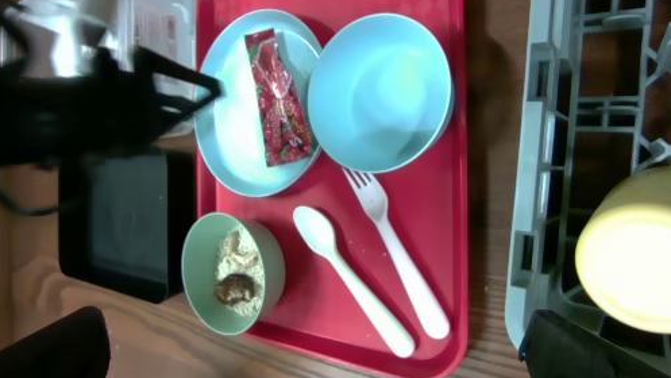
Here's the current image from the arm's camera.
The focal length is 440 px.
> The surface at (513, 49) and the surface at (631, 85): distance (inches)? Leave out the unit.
3.1
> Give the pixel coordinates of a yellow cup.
(652, 245)
